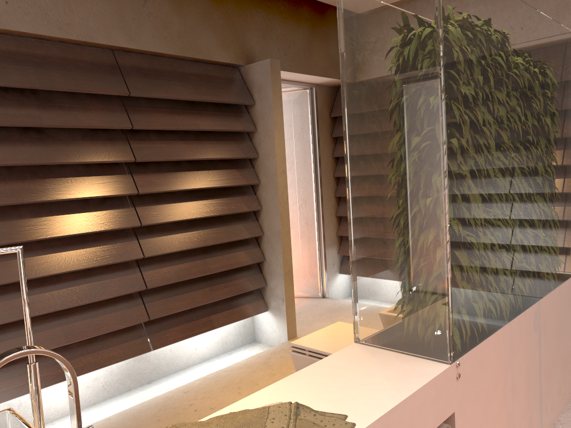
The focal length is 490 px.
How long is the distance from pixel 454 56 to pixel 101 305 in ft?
7.46

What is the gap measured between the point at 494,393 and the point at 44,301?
84.0 inches

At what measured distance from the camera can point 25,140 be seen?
2495 millimetres

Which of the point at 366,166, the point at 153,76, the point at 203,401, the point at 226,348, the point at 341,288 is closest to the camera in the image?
the point at 366,166

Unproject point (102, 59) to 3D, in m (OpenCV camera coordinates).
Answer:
(-1.05, -0.88, 2.83)

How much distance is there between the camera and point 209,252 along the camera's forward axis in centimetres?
335

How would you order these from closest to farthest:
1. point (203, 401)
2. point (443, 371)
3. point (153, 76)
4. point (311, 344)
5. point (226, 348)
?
point (443, 371), point (311, 344), point (203, 401), point (153, 76), point (226, 348)

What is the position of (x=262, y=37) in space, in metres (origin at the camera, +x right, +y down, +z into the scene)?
(-0.17, -1.32, 3.70)

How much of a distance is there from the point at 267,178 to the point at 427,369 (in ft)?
7.44

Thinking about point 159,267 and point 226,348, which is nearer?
point 159,267

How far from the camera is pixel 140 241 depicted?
2952 mm

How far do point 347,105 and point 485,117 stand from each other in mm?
460

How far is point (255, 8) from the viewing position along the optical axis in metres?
3.64

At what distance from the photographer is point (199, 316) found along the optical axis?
3.28 metres

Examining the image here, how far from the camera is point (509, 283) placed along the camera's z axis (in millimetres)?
1818

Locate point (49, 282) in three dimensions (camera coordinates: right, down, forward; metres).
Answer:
(-1.24, 0.36, 2.60)

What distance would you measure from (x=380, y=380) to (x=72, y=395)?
0.87 meters

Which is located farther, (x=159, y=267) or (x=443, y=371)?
(x=159, y=267)

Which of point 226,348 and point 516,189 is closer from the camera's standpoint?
point 516,189

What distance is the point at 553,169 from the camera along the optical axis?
7.22 feet

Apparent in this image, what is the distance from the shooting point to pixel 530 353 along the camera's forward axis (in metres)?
2.01

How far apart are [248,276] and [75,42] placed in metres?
1.87

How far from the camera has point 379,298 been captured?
1.63 metres
